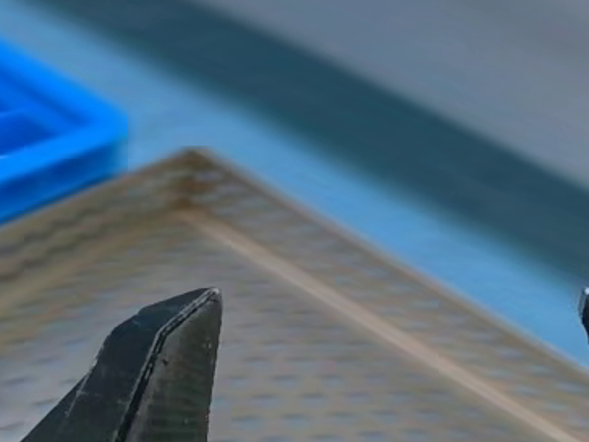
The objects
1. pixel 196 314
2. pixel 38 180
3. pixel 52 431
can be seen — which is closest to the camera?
pixel 52 431

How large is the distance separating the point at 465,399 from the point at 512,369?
0.03m

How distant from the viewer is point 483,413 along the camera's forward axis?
28.5 cm

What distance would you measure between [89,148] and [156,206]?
6.7 centimetres

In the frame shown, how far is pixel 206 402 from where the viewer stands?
0.308 ft

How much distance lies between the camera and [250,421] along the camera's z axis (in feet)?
0.83

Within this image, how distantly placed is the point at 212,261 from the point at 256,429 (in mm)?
103

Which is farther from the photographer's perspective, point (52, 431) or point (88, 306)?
point (88, 306)

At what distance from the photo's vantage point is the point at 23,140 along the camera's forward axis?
0.32 m

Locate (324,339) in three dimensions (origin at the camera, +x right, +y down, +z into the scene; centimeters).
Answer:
(1.5, 5.7, 30.1)

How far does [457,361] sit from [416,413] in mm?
43

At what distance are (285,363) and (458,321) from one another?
89mm

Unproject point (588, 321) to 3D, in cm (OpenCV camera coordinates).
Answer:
(4.8, 1.6, 9.9)

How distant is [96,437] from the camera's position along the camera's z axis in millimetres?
64

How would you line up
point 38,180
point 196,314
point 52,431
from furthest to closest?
point 38,180, point 196,314, point 52,431

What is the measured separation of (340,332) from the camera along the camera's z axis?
307mm

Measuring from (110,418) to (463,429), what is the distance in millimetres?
240

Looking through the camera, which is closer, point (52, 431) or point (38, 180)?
point (52, 431)

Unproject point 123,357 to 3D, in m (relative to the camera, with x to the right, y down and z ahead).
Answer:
(-0.020, 0.016, 0.074)

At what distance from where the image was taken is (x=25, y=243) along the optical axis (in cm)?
27.0

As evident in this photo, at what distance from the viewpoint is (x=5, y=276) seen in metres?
0.27

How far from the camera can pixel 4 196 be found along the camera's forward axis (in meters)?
0.25

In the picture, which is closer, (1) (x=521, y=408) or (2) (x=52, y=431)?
(2) (x=52, y=431)
